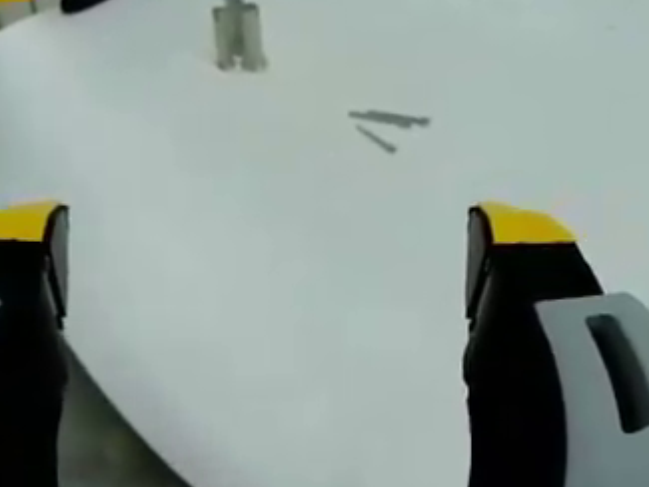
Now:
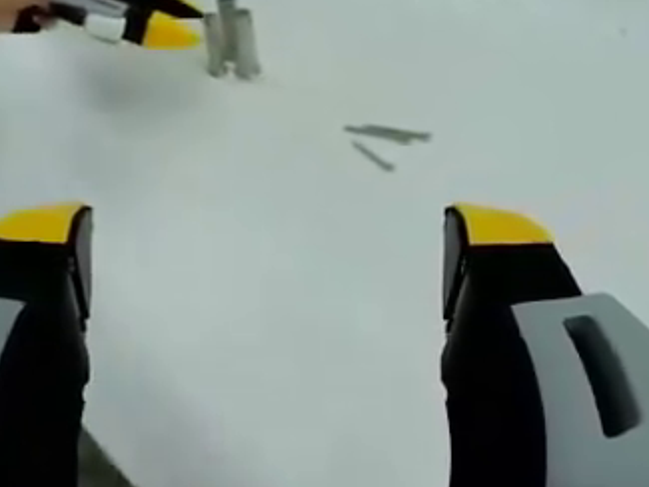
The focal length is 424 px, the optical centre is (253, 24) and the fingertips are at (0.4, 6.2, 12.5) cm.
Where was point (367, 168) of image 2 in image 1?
[371, 152]
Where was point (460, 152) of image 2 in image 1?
[459, 139]
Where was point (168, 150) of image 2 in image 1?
[178, 137]
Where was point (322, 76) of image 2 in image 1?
[325, 68]
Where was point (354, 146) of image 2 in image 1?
[358, 131]
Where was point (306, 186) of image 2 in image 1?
[314, 169]
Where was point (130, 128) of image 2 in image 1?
[139, 118]
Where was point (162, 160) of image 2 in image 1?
[173, 147]
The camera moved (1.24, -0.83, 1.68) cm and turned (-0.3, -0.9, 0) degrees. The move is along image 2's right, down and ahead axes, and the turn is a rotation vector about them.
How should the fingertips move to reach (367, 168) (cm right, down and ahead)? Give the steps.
Same point in image 1: (371, 152)
Lens distortion: too large to triangulate
Estimated depth ≈ 28.1 cm
Right of the camera ≈ 8.1 cm
Down from the camera ≈ 10.3 cm
Offset = (right, down, depth) − fingertips = (8.1, 10.3, 28.1) − (0.4, 6.2, 12.5) = (7.7, 4.1, 15.6) cm
If I closed now, would that point be between the fingertips? no
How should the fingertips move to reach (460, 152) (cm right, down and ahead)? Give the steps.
Same point in image 1: (459, 139)
Lens distortion: too large to triangulate
Estimated depth ≈ 27.9 cm
Right of the camera ≈ 15.4 cm
Down from the camera ≈ 9.6 cm
Offset = (right, down, depth) − fingertips = (15.4, 9.6, 27.9) − (0.4, 6.2, 12.5) = (15.0, 3.4, 15.4) cm
If I closed now, would that point be between the fingertips? no
